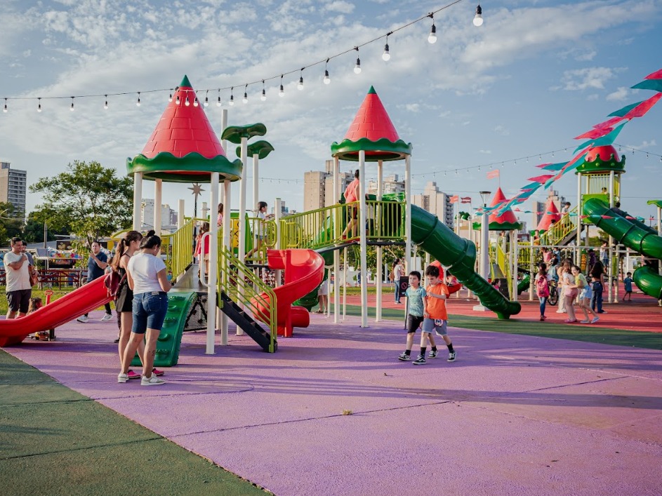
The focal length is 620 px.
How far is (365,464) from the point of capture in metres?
4.30

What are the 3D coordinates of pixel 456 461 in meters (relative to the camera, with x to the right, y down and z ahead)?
(0.89, 1.51, 4.41)

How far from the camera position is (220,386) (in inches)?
276

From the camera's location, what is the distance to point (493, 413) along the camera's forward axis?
5.96 m

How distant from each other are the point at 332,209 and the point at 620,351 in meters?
6.87

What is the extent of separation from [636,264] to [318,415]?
60.2 metres

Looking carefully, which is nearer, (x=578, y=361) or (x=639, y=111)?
(x=639, y=111)

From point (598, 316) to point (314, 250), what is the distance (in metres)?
9.35

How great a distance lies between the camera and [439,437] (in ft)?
16.6

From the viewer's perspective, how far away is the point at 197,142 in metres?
9.94

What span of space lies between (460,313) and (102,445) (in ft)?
52.8

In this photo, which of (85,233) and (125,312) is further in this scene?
(85,233)

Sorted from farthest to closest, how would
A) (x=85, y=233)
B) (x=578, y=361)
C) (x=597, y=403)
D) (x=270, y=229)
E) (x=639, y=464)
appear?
(x=85, y=233)
(x=270, y=229)
(x=578, y=361)
(x=597, y=403)
(x=639, y=464)

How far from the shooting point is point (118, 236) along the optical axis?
14.8m

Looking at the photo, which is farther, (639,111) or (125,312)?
(125,312)

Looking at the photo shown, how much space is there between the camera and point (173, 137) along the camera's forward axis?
32.7ft

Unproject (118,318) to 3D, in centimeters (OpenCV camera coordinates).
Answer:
(-316, 106, 921)

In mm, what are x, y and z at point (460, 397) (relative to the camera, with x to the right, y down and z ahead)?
(1394, 1606, 6719)

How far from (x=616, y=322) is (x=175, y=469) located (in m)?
15.3

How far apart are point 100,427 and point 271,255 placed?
324 inches

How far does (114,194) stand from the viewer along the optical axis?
3893 cm

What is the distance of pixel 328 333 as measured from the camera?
1305 centimetres

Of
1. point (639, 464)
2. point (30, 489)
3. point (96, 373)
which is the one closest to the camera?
point (30, 489)
